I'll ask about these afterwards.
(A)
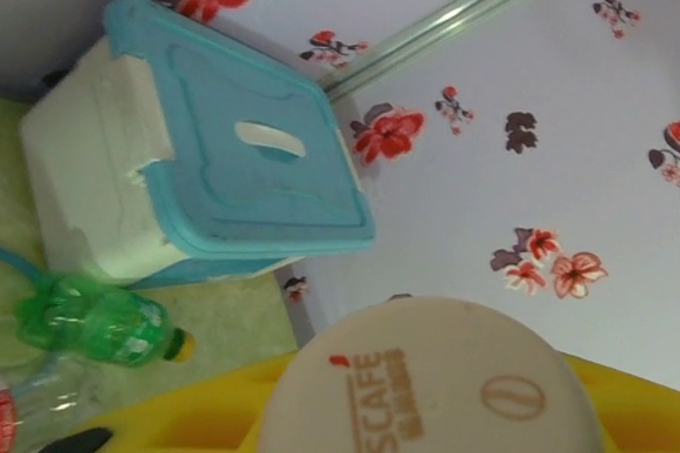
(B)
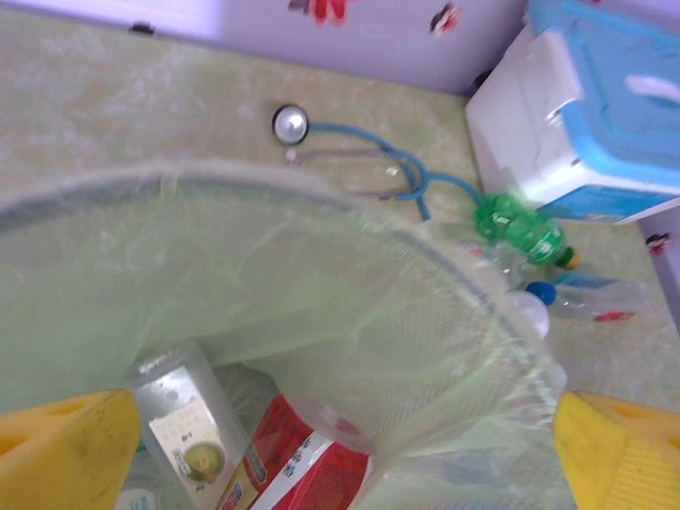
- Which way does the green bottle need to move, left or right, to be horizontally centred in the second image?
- Left.
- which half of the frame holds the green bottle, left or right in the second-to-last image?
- Left.
